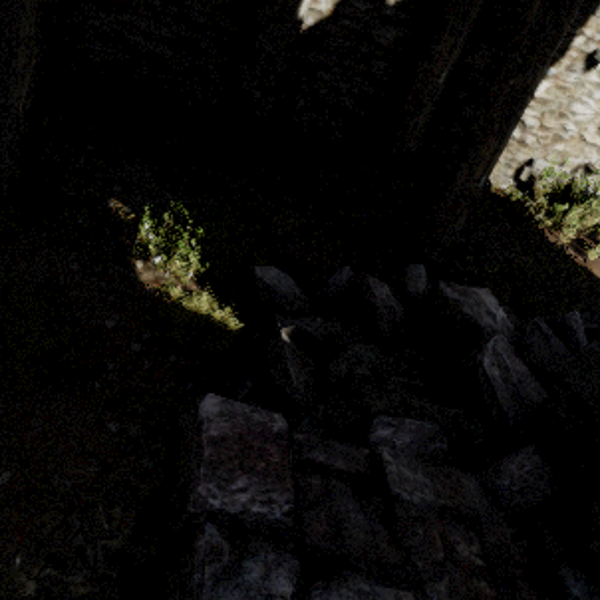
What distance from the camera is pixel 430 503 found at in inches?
147

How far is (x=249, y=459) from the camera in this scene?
3329mm

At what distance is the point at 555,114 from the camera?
9876 mm

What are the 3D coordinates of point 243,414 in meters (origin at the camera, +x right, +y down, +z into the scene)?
(-0.34, 0.68, 3.61)

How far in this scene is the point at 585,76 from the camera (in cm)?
968

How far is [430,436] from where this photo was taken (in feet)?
13.9

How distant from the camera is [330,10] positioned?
26.7 feet

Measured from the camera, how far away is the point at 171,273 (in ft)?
19.8

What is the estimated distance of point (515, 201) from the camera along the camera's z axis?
973 centimetres

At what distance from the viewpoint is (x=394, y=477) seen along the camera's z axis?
378 cm
